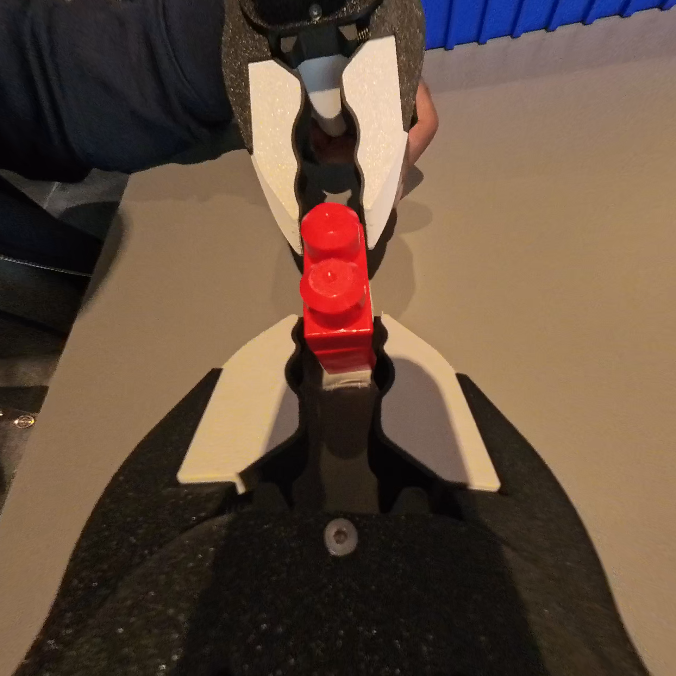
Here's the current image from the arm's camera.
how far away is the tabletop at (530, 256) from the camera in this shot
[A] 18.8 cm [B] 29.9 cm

[A]

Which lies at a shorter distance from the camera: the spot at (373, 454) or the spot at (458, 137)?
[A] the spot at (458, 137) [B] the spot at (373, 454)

[B]

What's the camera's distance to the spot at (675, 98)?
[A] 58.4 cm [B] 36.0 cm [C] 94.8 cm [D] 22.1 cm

[D]

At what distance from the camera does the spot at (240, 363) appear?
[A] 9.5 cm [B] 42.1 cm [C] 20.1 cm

[A]

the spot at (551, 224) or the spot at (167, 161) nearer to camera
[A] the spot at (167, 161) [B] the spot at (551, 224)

[B]

